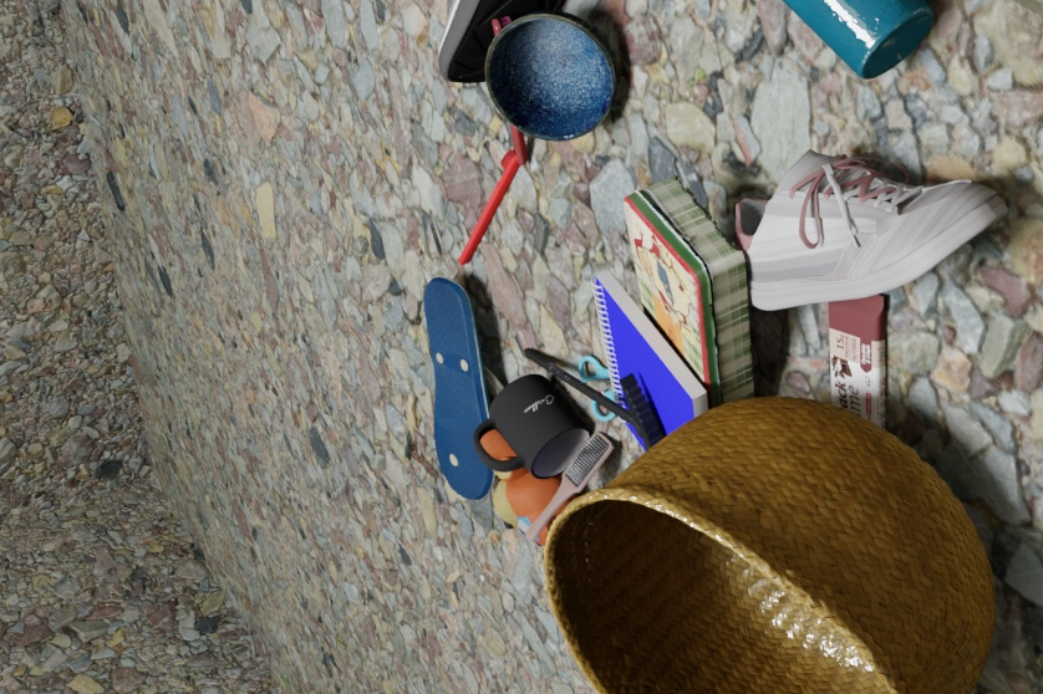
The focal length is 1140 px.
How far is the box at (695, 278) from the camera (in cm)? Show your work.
Edges: (672, 179), (719, 404)
True size across the view ≈ 18.4 cm
Apparent size = √((719 − 672)² + (404 − 179)²) = 230 px
Depth = focal length × true size / apparent size = 1140 × 18.4 / 230 = 91.2 cm
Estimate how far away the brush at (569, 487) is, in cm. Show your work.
Edges: (607, 434), (529, 540)
True size across the view ≈ 13.7 cm
Apparent size = √((607 − 529)² + (540 − 434)²) = 132 px
Depth = focal length × true size / apparent size = 1140 × 13.7 / 132 = 118.3 cm
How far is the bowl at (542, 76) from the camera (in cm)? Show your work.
Edges: (484, 76), (616, 76)
True size across the view ≈ 11.6 cm
Apparent size = 616 − 484 = 132 px
Depth = focal length × true size / apparent size = 1140 × 11.6 / 132 = 100.2 cm
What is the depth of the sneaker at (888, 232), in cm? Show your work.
Edges: (739, 239), (1004, 201)
True size across the view ≈ 18.1 cm
Apparent size = √((1004 − 739)² + (239 − 201)²) = 268 px
Depth = focal length × true size / apparent size = 1140 × 18.1 / 268 = 77.0 cm
